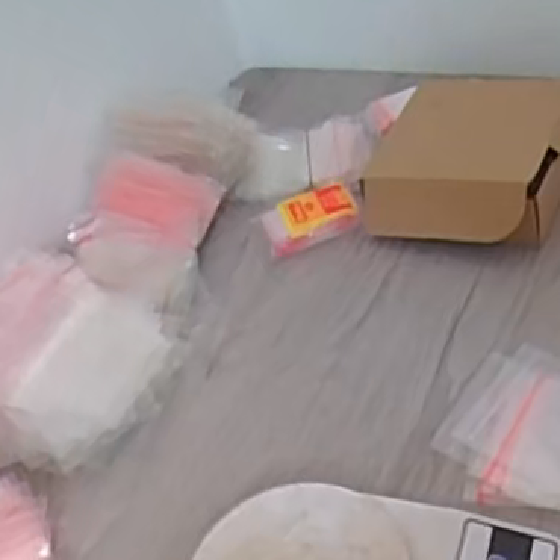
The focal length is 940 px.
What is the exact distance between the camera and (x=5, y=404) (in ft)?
2.34

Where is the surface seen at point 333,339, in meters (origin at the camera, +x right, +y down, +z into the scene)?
(0.042, 0.047, 0.741)

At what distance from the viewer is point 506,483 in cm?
60.4

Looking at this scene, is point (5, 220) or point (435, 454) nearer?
point (435, 454)

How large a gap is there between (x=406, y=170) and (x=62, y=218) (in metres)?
0.37

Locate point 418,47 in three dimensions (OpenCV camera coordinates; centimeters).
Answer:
(15.3, -25.7, 102.1)

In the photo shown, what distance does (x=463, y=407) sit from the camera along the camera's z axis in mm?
669

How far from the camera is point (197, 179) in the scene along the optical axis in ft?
2.76

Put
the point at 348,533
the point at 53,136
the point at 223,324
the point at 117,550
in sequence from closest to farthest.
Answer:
the point at 348,533, the point at 117,550, the point at 223,324, the point at 53,136

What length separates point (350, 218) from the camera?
851 mm

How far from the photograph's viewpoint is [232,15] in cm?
105.5

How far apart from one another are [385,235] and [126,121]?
0.881 ft

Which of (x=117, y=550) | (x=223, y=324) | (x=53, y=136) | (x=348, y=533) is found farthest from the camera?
(x=53, y=136)

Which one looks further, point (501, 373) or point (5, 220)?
point (5, 220)

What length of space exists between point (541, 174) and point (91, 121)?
424 mm

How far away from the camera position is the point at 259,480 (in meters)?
0.68

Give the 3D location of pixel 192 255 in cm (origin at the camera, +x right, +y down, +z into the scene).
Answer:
(-7.7, -2.3, 83.8)

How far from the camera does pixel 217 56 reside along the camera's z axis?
115.7cm

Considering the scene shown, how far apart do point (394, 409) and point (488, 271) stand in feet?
0.55

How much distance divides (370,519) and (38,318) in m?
0.31

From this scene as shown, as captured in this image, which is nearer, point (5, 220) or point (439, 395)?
point (439, 395)

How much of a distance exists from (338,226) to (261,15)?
1.035ft

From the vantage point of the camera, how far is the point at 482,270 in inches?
30.98
